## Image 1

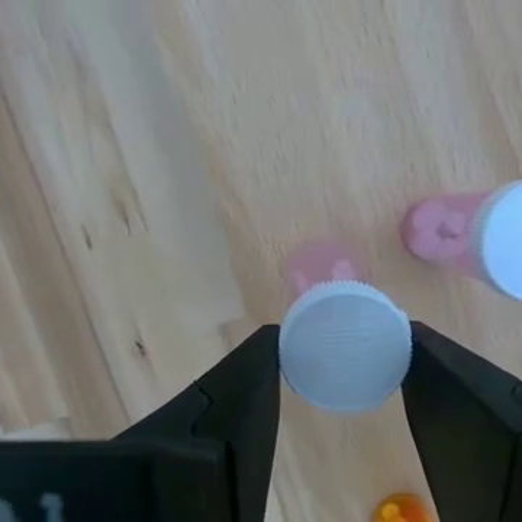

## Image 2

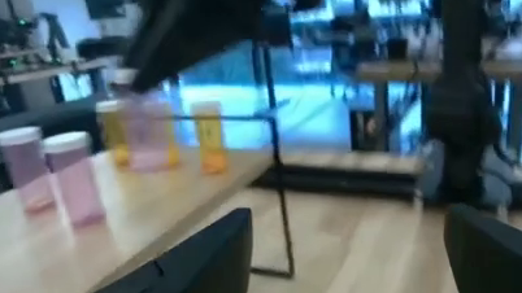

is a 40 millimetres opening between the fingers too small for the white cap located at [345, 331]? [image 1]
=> No
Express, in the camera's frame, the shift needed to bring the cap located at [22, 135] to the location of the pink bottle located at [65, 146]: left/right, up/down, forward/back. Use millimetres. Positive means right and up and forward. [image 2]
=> [49, -9, -30]
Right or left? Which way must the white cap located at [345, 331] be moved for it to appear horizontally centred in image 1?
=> left
